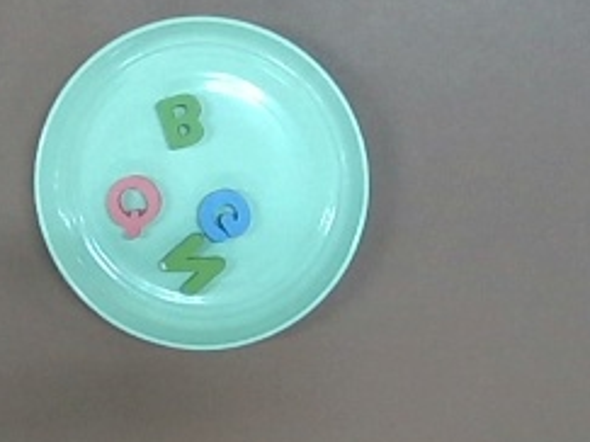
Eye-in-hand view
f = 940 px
Input: need width of the mint green plate seen at (197, 108)
Output: About 19.8 cm
